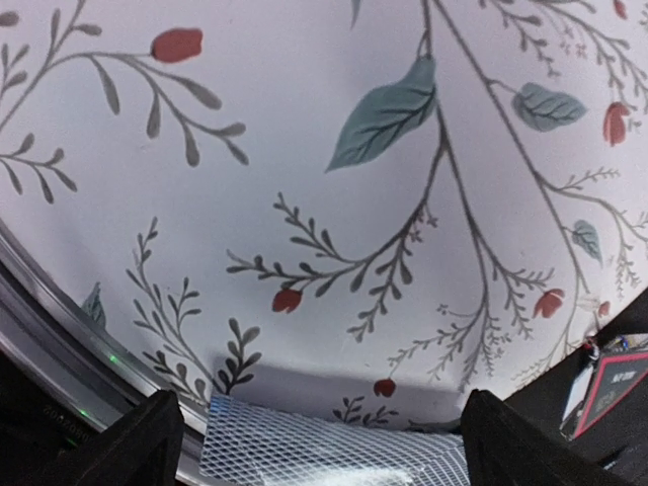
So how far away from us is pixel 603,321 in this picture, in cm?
9.6 centimetres.
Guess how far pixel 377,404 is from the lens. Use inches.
3.9 inches.
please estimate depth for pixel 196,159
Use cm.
6.6 centimetres.
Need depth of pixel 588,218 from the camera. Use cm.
7.7 centimetres.
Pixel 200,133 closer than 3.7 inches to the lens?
Yes.
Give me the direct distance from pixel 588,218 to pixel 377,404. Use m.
0.085 metres.
